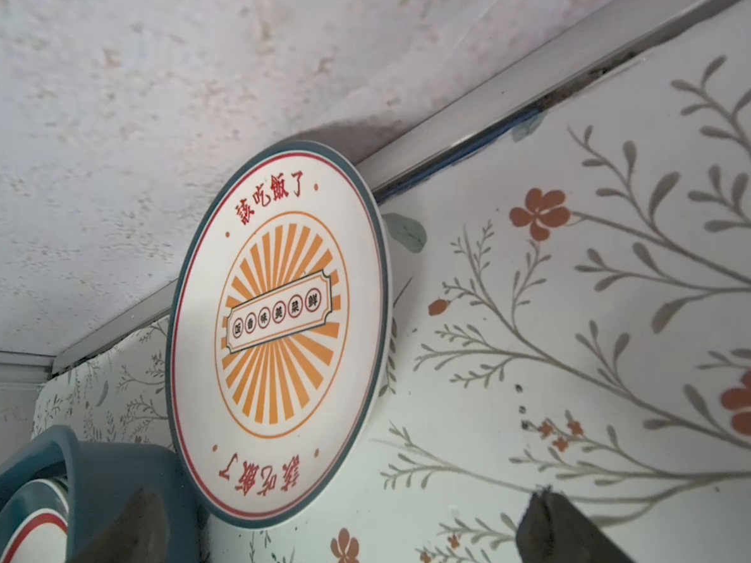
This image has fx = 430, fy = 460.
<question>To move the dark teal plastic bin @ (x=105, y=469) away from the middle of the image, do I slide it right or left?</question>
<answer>left</answer>
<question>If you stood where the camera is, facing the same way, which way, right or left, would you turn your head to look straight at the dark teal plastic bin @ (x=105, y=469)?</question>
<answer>left</answer>
